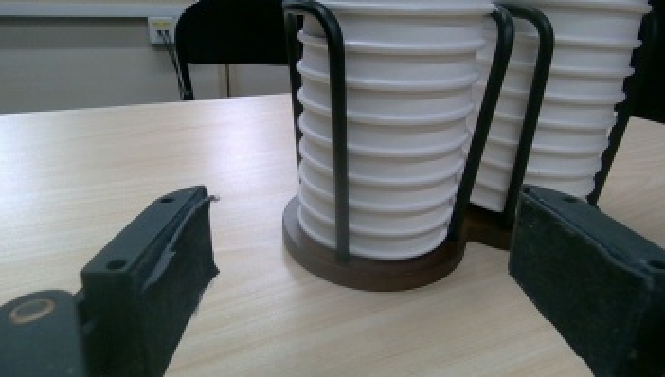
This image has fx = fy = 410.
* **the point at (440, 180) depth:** 19.7 centimeters.
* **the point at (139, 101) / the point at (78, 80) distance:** 19.6 centimeters.
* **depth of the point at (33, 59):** 126.8 centimeters.
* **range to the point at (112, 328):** 6.6 centimeters.
